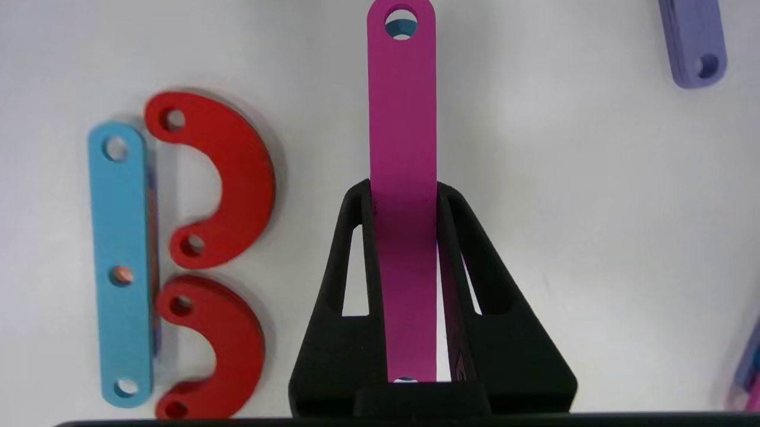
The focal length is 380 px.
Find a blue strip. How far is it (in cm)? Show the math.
Location: (122, 263)
Edges: (94, 265), (150, 263)
Span in the image = √((150 - 94)² + (265 - 263)²) = 56 px
True span ≈ 2.2 cm
Depth = focal length · true span / span in the image = 380 · 2.2 / 56 = 14.9 cm
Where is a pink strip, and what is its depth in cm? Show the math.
Location: (402, 119)
Edges: (371, 191), (437, 190)
Span in the image = √((437 - 371)² + (191 - 190)²) = 66 px
True span ≈ 2.0 cm
Depth = focal length · true span / span in the image = 380 · 2.0 / 66 = 11.5 cm
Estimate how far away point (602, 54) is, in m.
0.160
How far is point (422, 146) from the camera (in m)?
0.112
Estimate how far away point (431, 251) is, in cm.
11.8
